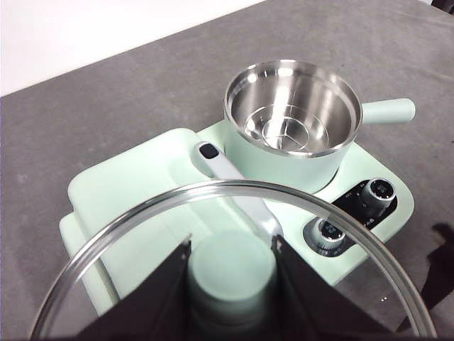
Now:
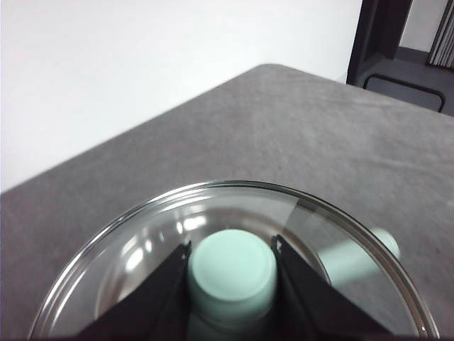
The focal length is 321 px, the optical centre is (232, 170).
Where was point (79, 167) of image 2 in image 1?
[183, 40]
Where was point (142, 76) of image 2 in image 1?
out of view
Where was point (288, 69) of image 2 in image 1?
out of view
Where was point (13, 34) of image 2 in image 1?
out of view
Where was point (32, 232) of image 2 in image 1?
[154, 79]
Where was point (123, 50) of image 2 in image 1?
out of view
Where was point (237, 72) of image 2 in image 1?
out of view
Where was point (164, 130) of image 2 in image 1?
[250, 20]
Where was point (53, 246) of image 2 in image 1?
[169, 90]
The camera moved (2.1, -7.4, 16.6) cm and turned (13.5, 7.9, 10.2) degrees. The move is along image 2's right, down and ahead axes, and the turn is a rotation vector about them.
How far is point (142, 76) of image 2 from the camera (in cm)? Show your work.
In image 1: out of view, so can't triangulate
Depth ≈ 60.1 cm
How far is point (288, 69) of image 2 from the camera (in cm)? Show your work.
In image 1: out of view, so can't triangulate
Depth ≈ 84.9 cm
